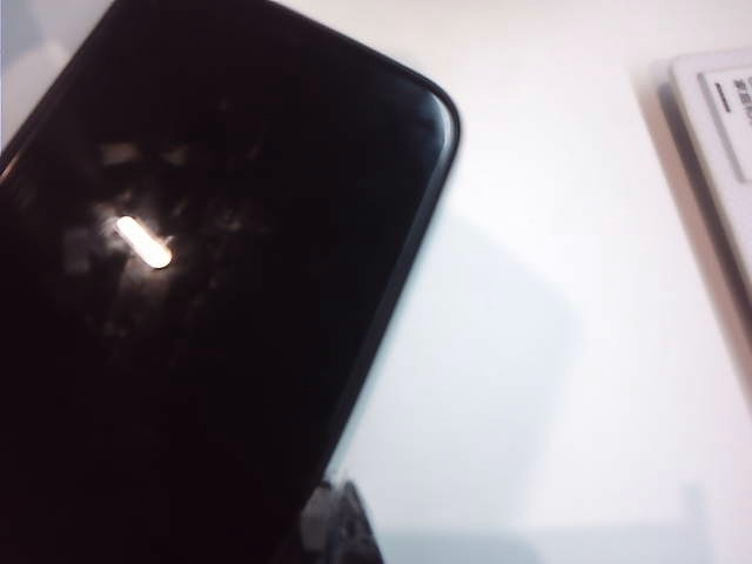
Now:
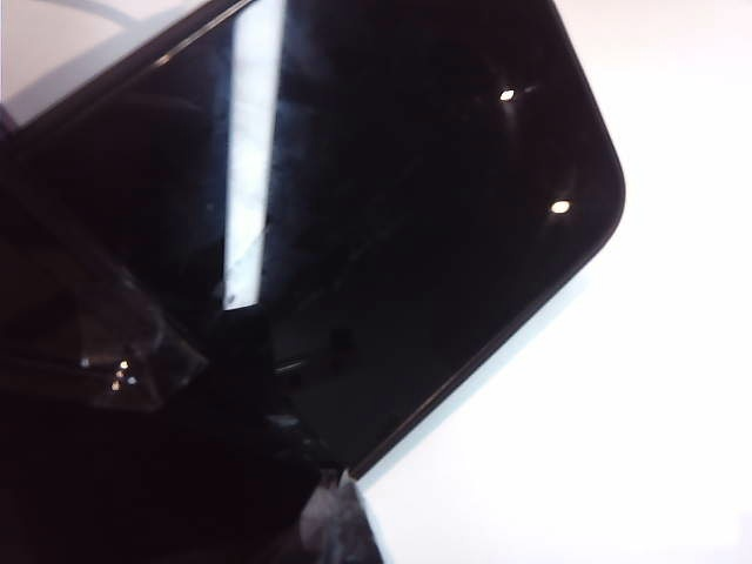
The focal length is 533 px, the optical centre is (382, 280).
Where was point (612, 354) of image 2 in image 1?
[494, 298]
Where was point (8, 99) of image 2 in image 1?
out of view
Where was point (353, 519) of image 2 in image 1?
on the gripper
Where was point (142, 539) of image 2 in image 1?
out of view
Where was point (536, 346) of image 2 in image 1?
[418, 293]
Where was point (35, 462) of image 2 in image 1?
out of view
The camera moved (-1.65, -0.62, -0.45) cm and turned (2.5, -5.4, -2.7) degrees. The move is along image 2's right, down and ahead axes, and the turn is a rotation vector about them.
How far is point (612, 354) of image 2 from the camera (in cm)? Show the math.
In image 1: (494, 298)
Lens distortion: small
Corrected for the turn = (494, 298) rotated by (-2.5, 5.4, 2.7) degrees = (546, 329)
Parallax in x = 546 − 612 = -66 px
Pixels from centre = 546 − 382 = 164 px
Depth = (focal length × move right − pixels from centre × move ahead) / parallax = (533 × (-1.65) − 164 × (-0.45)) / (-66) = (-879.45 − (-73.8)) / (-66) = -805.65 / (-66) = 12.2 cm
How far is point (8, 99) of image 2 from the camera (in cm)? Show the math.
In image 1: out of view, so can't triangulate
Depth ≈ 13.5 cm
